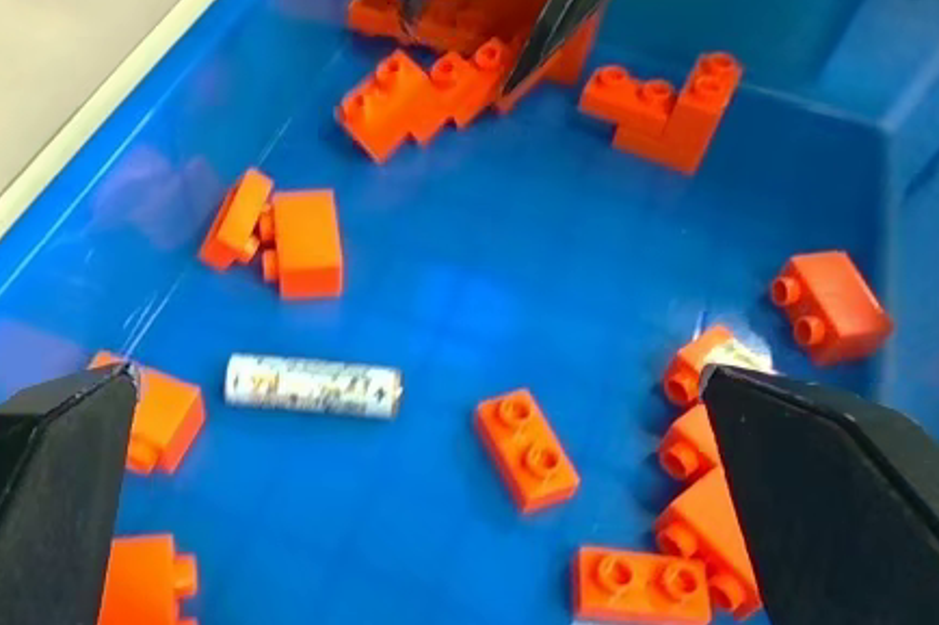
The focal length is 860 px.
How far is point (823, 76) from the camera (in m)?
0.306
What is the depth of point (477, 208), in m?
0.274
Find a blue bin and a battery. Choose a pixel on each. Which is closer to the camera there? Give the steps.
Blue bin: at (384, 613), depth: about 19.7 cm
Battery: at (269, 381), depth: about 21.8 cm
Depths: 19.7 < 21.8
Closer: blue bin
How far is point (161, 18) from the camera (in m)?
0.329
